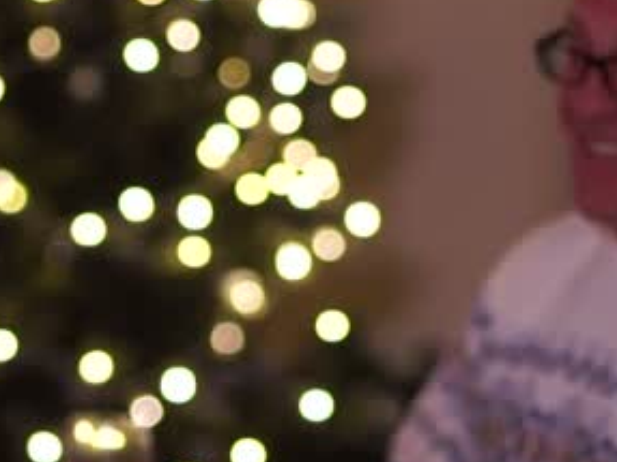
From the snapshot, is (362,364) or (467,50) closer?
(362,364)

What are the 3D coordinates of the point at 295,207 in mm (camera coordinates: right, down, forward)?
(-23, -41, 4564)

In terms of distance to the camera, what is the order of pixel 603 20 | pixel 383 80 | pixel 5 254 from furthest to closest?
pixel 383 80 → pixel 5 254 → pixel 603 20

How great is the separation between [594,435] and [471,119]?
2973 mm

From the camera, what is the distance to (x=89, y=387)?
4510 mm

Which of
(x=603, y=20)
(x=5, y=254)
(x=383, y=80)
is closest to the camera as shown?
(x=603, y=20)

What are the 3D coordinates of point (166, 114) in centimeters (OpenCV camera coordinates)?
(-25, -20, 451)

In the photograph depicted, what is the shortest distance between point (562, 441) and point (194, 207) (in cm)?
179

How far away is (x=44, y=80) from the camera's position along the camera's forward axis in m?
4.52

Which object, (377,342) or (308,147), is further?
(377,342)

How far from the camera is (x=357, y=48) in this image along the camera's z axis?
5.48 meters

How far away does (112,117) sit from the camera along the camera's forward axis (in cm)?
453

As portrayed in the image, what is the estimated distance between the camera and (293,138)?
4.59m

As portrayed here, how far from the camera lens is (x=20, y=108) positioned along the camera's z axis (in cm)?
453

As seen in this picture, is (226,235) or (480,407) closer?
(480,407)

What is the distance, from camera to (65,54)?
178 inches

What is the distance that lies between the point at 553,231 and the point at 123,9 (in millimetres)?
1656

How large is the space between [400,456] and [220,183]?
63.7 inches

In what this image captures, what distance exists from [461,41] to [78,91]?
1.40 meters

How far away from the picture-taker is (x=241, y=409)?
4627mm

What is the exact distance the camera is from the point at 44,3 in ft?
14.8

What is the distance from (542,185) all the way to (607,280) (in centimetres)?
287

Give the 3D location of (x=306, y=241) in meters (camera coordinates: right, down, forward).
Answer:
(0.00, 0.02, 4.56)
